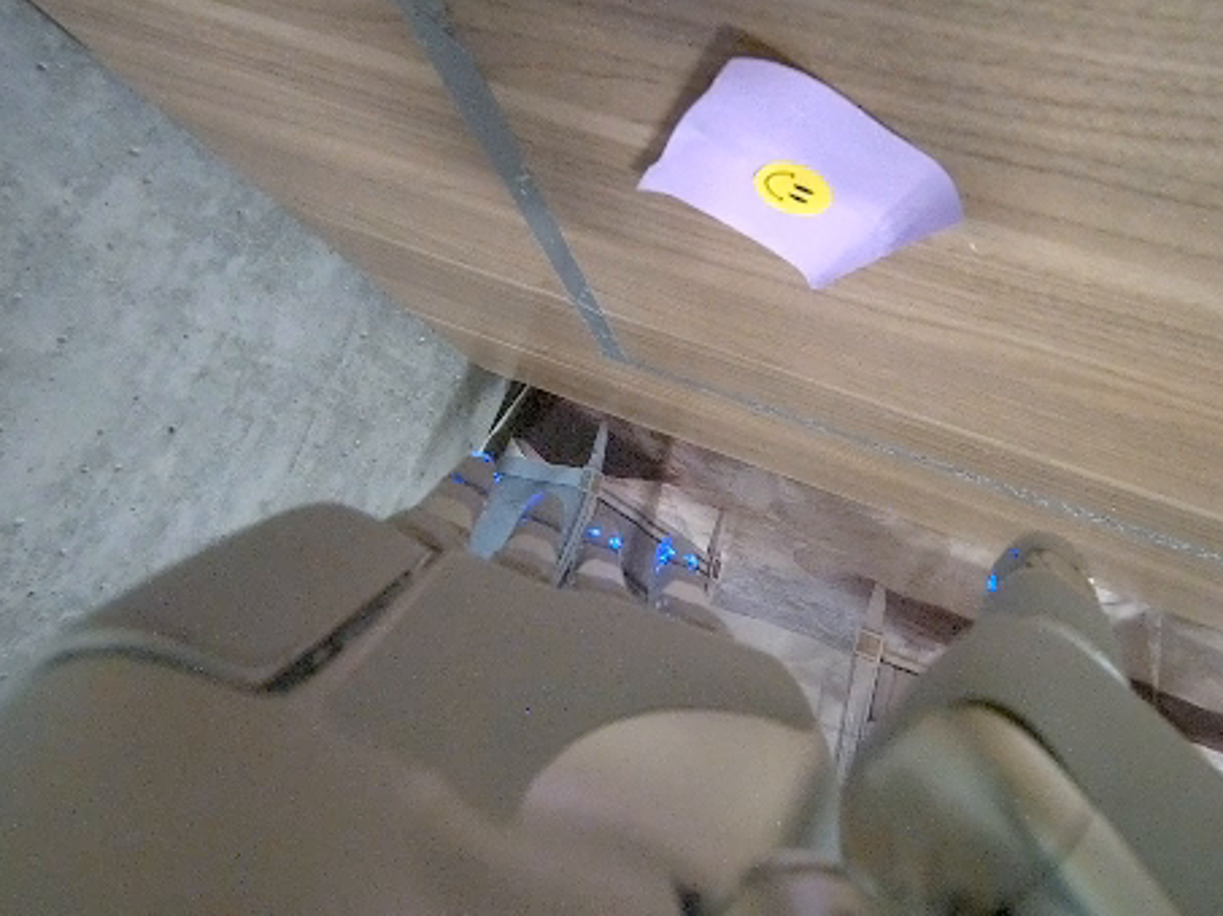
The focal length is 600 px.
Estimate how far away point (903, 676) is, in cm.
59.5
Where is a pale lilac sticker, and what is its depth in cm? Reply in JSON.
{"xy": [773, 117], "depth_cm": 15.4}
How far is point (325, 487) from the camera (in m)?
0.556
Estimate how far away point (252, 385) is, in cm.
44.1
